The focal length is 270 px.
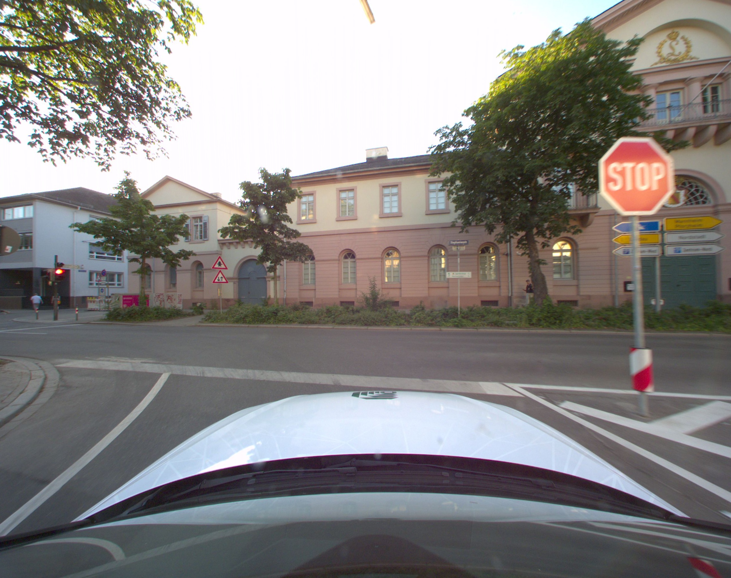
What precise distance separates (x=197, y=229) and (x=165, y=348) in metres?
18.4

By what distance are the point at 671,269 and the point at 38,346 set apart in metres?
27.1

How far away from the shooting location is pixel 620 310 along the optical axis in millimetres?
11833

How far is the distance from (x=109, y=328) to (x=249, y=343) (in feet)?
30.4

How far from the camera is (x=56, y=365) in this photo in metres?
5.69

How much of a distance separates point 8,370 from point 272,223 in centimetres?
889

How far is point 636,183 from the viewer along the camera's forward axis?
3258mm

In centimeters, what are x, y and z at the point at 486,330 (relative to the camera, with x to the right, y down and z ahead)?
(441, 160, 1038)

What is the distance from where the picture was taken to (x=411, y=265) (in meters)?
18.0

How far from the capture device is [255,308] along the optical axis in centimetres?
1363

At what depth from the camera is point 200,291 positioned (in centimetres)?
2216

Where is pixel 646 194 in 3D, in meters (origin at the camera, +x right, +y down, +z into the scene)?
(3.29, -1.09, 3.26)

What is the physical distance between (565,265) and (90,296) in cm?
3790

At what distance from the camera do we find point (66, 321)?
1583cm

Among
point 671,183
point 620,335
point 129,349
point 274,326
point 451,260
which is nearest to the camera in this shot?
point 671,183

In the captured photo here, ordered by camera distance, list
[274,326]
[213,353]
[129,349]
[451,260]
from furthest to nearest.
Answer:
[451,260], [274,326], [129,349], [213,353]

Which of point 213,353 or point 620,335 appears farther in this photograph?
point 620,335

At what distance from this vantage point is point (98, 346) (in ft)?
25.5

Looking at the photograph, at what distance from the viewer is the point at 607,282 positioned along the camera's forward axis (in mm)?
15054

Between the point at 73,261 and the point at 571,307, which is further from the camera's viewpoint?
the point at 73,261

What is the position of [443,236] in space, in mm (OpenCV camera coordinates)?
(4688, -3259, 17618)

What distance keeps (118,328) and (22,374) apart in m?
8.51

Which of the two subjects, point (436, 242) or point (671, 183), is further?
point (436, 242)
